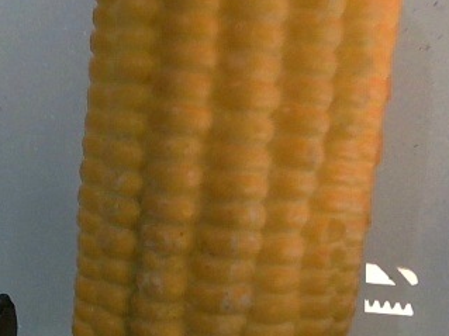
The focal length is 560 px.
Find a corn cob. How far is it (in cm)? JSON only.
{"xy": [230, 131], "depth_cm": 7.3}
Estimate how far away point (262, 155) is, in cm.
7.3
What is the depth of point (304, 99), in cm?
7.3
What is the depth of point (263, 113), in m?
0.07
